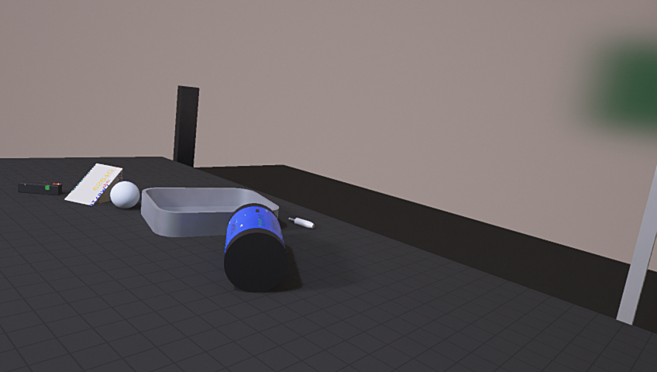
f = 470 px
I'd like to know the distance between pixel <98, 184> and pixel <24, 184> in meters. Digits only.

0.103

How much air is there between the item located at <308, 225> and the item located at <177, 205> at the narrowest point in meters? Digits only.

0.030

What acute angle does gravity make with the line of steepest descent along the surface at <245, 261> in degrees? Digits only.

0

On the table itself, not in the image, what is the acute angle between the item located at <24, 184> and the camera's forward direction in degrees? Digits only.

80

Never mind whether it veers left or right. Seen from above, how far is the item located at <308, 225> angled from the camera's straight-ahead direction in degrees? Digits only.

59

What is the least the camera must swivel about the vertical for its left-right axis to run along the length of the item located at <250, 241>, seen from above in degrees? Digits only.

80

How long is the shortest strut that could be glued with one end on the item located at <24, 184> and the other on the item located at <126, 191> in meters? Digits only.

0.090

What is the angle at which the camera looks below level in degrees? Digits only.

11

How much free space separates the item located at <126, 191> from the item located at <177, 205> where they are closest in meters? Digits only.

0.008

